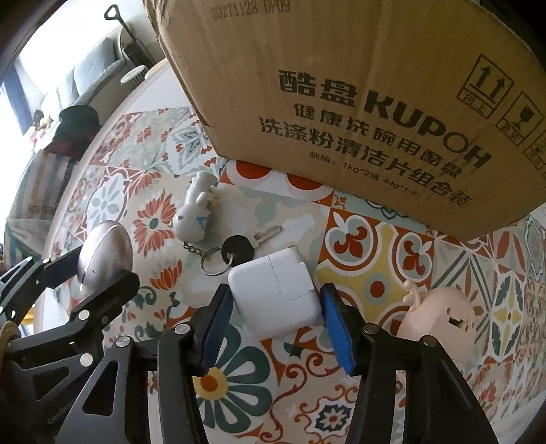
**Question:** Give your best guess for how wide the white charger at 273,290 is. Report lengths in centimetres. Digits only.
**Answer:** 4.3

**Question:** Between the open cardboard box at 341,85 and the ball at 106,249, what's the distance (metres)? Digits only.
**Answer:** 0.152

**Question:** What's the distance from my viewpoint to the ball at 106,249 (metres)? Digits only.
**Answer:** 0.099

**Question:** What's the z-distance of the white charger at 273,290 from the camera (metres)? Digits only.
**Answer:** 0.108

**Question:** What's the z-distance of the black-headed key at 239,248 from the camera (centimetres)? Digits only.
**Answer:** 14.0

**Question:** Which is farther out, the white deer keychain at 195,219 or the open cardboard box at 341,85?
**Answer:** white deer keychain

